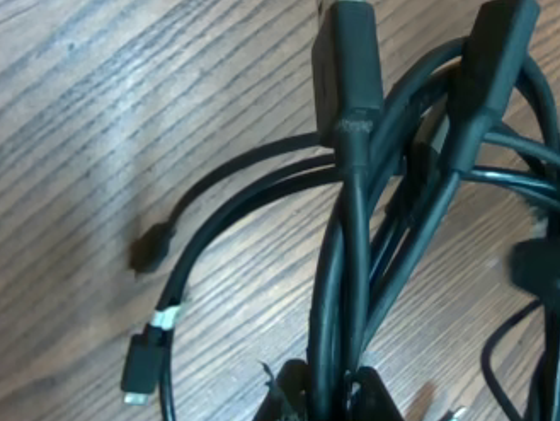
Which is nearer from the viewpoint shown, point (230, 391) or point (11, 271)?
point (11, 271)

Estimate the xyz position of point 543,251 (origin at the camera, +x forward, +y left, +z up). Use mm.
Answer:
(157, -78, -12)

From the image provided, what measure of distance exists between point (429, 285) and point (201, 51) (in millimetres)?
178

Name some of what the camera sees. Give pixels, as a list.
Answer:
- cables (356, 229)
- smaller plug (509, 14)

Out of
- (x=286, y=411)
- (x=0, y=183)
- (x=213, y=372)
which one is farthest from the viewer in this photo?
(x=213, y=372)

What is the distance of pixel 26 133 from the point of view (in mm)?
243

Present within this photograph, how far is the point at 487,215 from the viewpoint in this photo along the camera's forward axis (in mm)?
325

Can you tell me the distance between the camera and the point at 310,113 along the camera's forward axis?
282 mm

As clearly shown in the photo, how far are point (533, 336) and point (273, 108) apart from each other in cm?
22.4

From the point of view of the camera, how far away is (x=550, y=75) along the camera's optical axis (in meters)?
0.34

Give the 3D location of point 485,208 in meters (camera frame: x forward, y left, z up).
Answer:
(0.324, -0.125, 0.001)

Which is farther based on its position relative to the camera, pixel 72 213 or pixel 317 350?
pixel 72 213

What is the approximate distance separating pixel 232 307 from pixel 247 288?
0.038 feet

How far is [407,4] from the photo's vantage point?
29.8 centimetres

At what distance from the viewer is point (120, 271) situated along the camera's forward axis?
0.848 feet

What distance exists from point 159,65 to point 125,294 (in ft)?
0.34

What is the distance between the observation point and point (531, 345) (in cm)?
34.4

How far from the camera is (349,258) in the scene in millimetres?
88
